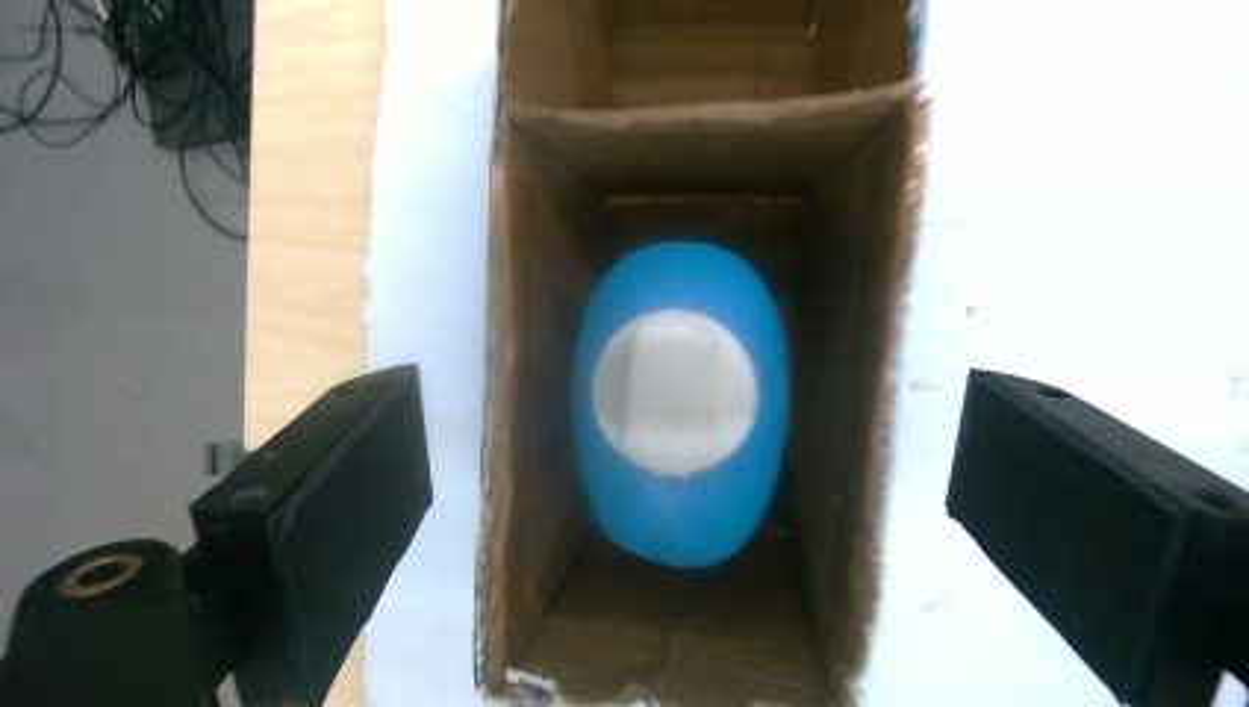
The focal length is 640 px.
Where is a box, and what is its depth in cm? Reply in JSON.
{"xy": [528, 443], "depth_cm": 17.6}
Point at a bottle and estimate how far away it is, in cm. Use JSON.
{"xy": [678, 405], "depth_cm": 11.7}
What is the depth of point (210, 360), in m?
1.108
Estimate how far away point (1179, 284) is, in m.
0.278
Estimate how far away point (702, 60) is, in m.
0.299
